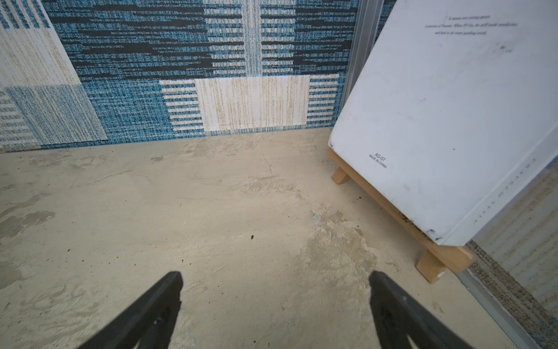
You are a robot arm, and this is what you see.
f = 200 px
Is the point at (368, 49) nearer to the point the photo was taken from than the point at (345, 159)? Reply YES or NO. NO
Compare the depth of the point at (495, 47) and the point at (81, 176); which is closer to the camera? The point at (495, 47)
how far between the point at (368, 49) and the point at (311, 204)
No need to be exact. 33 centimetres
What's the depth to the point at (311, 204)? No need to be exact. 29 centimetres
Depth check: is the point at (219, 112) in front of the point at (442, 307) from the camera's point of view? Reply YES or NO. NO
